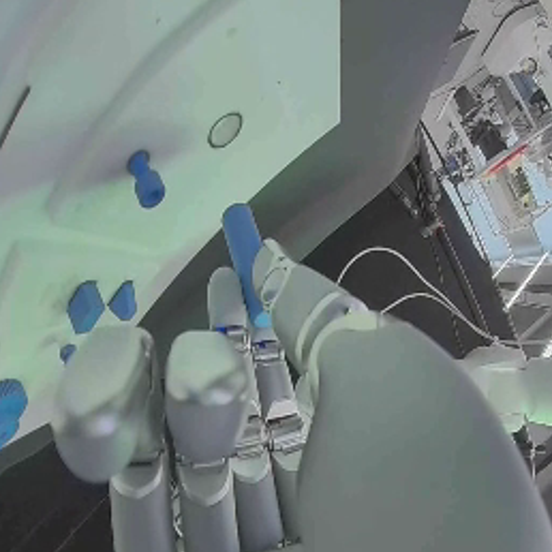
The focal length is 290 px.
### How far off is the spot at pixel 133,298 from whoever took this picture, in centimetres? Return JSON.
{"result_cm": 21.0}

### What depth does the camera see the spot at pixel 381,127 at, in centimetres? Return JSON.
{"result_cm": 33.2}

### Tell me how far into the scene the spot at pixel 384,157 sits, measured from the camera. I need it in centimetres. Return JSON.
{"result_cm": 43.4}

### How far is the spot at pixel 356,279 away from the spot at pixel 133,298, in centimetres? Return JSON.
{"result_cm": 54.2}

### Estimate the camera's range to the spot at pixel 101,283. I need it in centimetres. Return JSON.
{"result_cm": 18.5}

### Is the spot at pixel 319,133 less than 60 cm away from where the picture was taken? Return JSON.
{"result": true}

